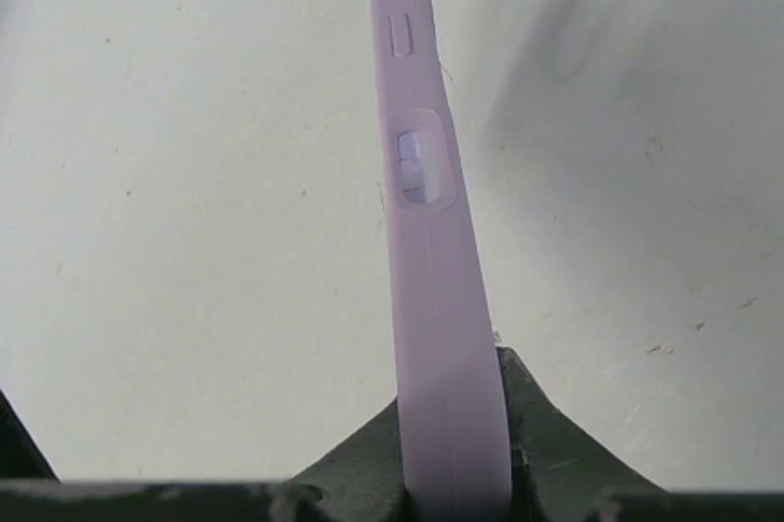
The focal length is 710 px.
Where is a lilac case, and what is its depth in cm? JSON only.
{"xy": [452, 403], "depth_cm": 8.3}
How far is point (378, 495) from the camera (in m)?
0.07
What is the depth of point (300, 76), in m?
0.29
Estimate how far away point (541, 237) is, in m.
0.24
